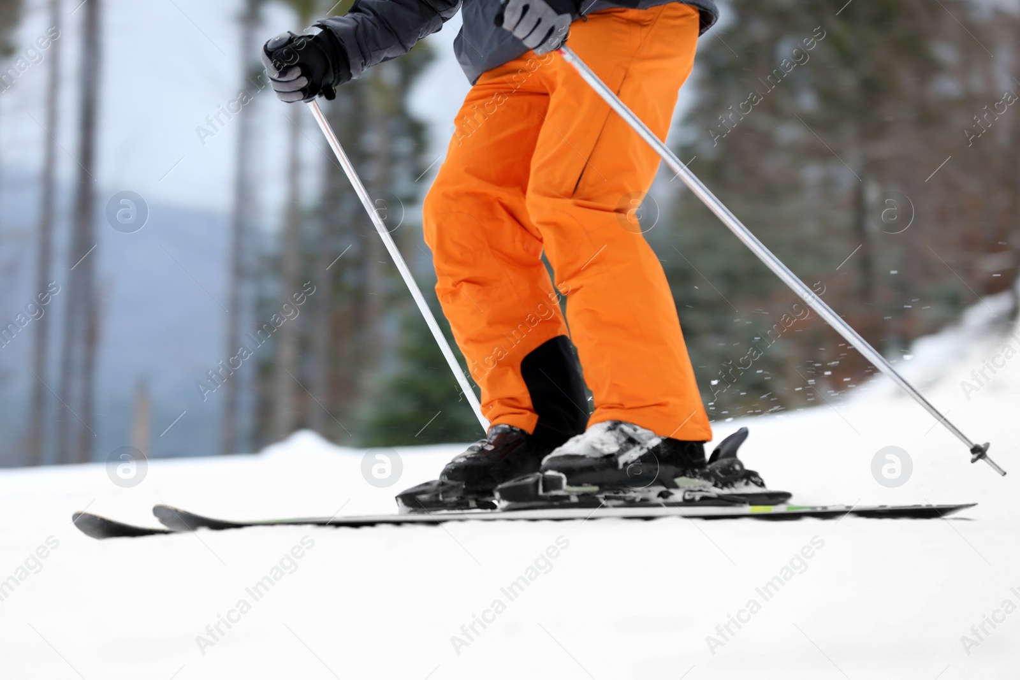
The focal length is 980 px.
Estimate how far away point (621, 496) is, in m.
1.59
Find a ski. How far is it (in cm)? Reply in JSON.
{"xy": [508, 515], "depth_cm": 155.6}
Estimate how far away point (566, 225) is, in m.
1.65
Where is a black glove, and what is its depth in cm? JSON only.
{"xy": [305, 65], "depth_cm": 199.7}
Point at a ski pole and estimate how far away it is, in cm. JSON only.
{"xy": [769, 256], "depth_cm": 167.6}
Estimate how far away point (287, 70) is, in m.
1.98
